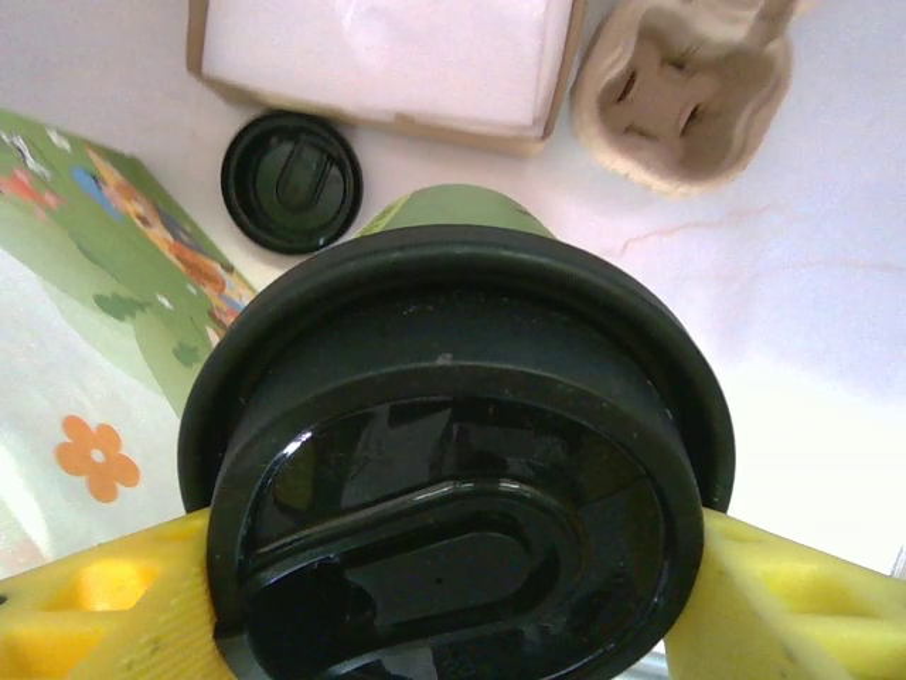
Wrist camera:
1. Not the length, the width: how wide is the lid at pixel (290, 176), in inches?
3.5 inches
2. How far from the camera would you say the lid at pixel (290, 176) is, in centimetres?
36.2 centimetres
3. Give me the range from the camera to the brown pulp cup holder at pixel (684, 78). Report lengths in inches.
13.1 inches
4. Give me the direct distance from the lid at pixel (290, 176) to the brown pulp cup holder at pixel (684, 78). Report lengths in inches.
9.9 inches
